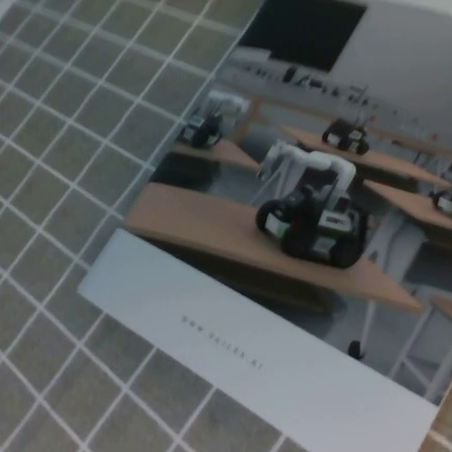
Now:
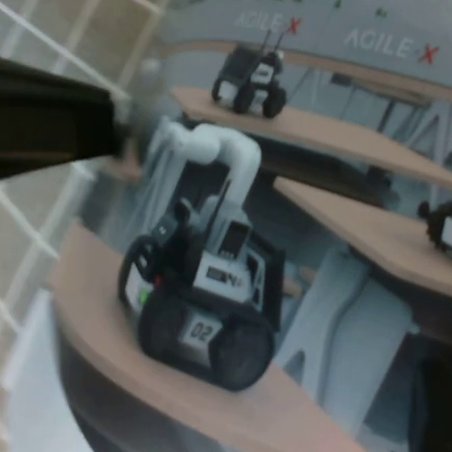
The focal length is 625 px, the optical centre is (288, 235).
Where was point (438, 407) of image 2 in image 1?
on the gripper
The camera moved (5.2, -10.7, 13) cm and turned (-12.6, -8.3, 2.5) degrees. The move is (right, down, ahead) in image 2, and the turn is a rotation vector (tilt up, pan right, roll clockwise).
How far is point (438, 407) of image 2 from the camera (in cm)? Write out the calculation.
Same point in image 1: it moves with the camera, so can't triangulate
Estimated depth ≈ 9.4 cm
